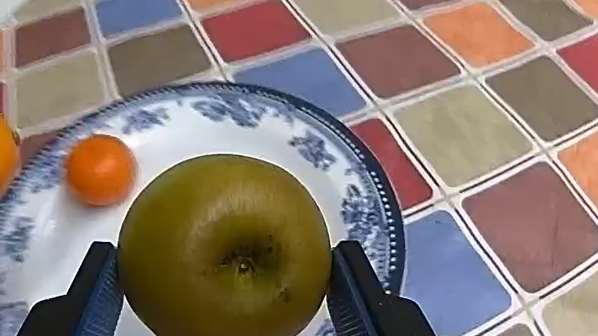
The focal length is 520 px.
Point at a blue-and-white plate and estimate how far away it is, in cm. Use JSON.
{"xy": [352, 175], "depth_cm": 26.3}
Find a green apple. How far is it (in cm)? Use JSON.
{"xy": [226, 292], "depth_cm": 10.1}
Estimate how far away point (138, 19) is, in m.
0.41
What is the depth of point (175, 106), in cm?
31.8
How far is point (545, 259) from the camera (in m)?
0.22
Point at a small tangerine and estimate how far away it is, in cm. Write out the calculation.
Pixel: (100, 170)
Edge pixels: (97, 206), (103, 133)
Size in pixels = √((103 - 97)² + (206 - 133)²) = 73 px
True size ≈ 3.9 cm
Distance = focal length · true size / size in pixels = 520 · 3.9 / 73 = 27.8 cm
